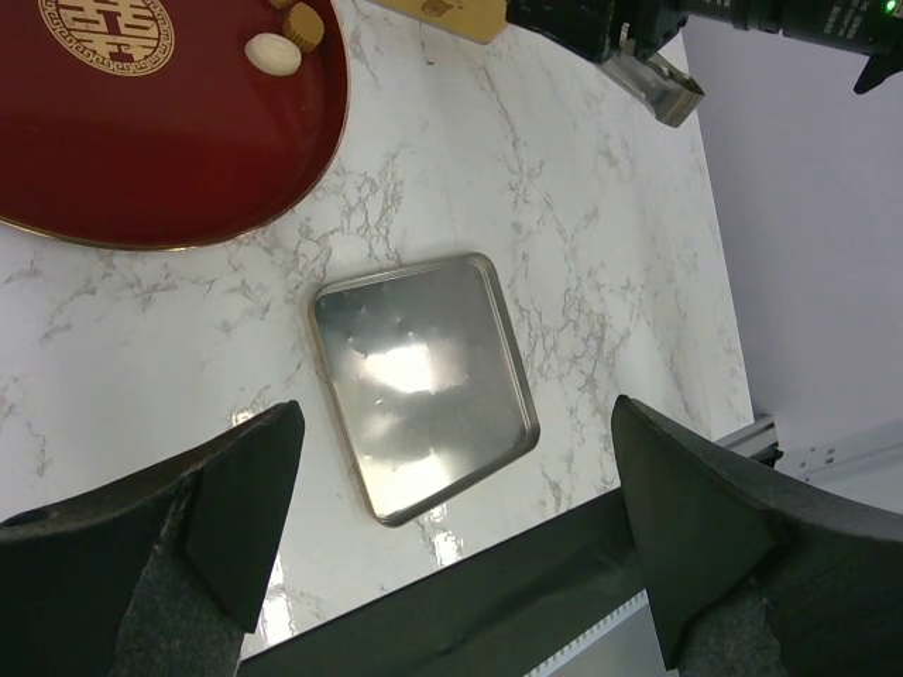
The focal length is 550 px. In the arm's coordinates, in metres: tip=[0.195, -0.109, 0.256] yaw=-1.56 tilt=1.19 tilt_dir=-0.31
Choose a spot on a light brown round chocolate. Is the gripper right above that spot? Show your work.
Light brown round chocolate: at (302, 27)
Going straight down, the gripper lands at: (213, 434)
Gap right in the picture ≈ 0.030 m
Gap up in the picture ≈ 0.290 m
Picture right, in the arm's axes = (cos(yaw), sin(yaw)) = (cos(-1.56), sin(-1.56)) = (0.011, -1.000)
Picture up, in the arm's axes = (-sin(yaw), cos(yaw)) = (1.000, 0.011)
Move = gap right · picture right + gap up · picture up = 0.030 · (0.011, -1.000) + 0.290 · (1.000, 0.011) = (0.290, -0.027) m
New position = tip + move = (0.195, -0.109) + (0.290, -0.027) = (0.485, -0.136) m
Distance to move = √(0.290² + (-0.027)²) = 0.291 m
Lined up (within 0.02 m)? 0.291 ≥ 0.02, so no
